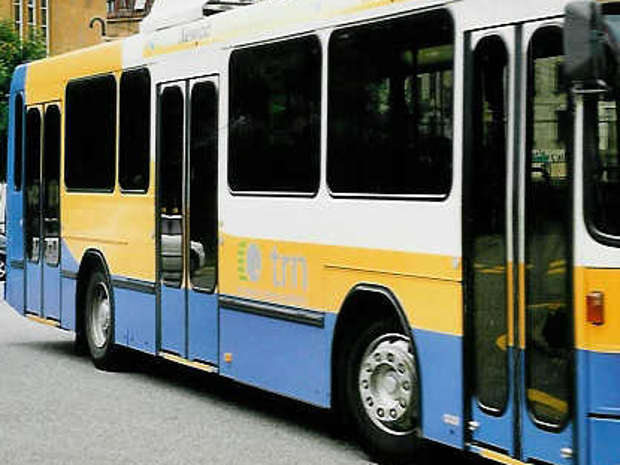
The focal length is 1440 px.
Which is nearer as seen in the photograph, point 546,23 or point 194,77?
point 546,23

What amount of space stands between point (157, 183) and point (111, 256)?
1371mm

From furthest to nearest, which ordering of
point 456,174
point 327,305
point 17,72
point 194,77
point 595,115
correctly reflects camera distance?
point 17,72
point 194,77
point 327,305
point 456,174
point 595,115

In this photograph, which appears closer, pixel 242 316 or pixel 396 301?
pixel 396 301

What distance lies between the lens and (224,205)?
10726 mm

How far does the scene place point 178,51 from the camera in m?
11.7

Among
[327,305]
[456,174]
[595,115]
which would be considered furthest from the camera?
[327,305]

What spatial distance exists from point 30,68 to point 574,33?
34.2 ft

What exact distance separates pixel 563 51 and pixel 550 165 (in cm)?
58

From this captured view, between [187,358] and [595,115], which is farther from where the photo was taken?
[187,358]

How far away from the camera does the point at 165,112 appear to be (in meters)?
11.9

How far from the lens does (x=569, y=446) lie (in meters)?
6.68

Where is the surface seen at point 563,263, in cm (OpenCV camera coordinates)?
(119, 15, 671)

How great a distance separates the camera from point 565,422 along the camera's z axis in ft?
22.1

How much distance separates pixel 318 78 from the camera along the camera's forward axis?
930 centimetres

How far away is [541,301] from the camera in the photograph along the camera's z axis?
6.95m

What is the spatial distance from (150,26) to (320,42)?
3633 millimetres

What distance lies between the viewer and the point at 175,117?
11738mm

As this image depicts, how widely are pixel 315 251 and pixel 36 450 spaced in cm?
221

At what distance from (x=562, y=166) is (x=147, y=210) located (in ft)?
20.0

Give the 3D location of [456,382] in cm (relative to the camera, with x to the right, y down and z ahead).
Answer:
(79, 80, 773)

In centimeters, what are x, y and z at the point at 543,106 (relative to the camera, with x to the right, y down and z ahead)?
(114, -62, 698)

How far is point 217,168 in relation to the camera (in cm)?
1089
